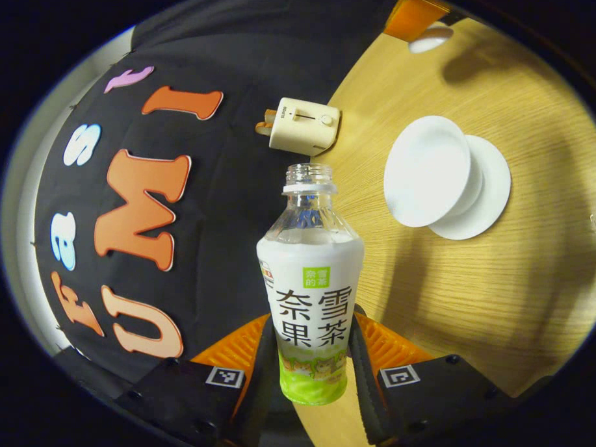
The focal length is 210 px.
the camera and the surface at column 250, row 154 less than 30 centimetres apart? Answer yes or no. no
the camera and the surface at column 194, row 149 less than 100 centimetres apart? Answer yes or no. yes
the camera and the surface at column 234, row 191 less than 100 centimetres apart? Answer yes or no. yes
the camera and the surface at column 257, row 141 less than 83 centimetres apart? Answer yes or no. yes
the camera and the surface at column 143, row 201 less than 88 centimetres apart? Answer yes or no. yes
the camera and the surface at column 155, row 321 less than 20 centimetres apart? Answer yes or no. no
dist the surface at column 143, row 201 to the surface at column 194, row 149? 25.0 centimetres
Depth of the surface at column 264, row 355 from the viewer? 8.6 centimetres
